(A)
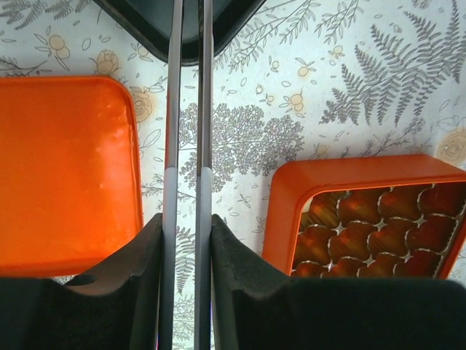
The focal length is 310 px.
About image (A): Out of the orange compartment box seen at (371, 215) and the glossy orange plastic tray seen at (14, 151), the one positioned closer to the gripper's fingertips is the glossy orange plastic tray.
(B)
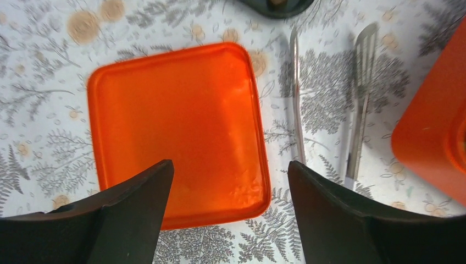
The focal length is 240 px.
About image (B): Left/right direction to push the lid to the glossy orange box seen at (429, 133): right.
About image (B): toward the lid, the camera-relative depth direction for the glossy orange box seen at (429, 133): farther
